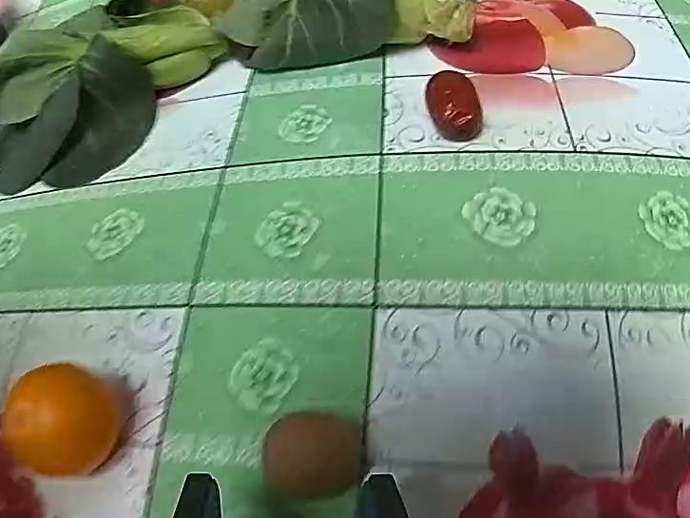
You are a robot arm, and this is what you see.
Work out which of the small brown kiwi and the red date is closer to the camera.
the small brown kiwi
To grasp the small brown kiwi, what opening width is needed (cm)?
2.4 centimetres
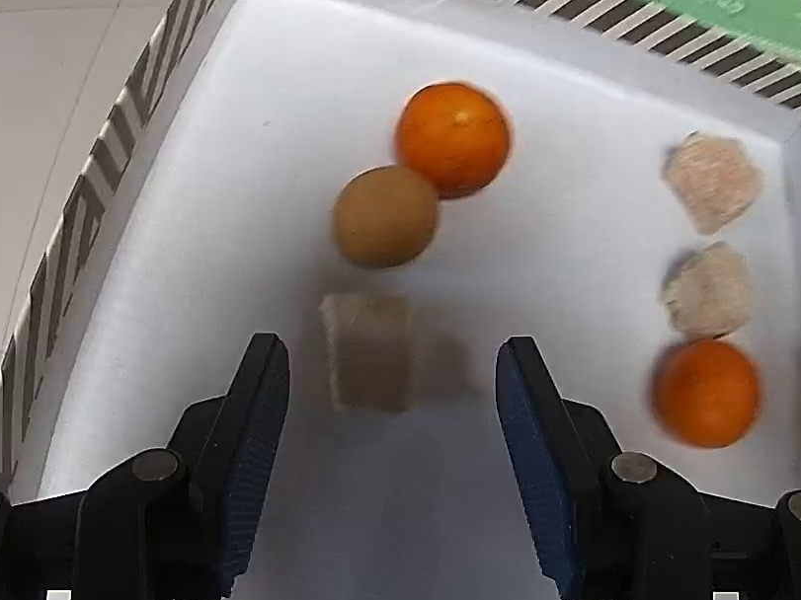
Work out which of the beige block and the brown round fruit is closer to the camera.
the beige block
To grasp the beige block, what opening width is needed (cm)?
1.9 centimetres
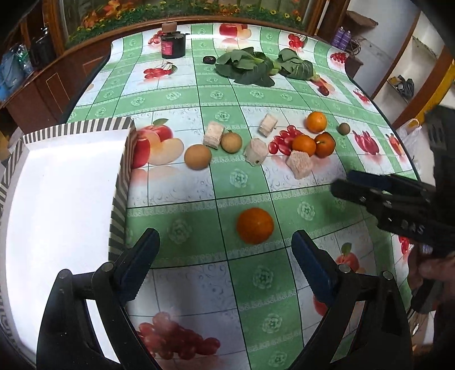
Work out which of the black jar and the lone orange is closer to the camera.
the lone orange
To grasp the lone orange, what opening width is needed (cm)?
3.3 centimetres
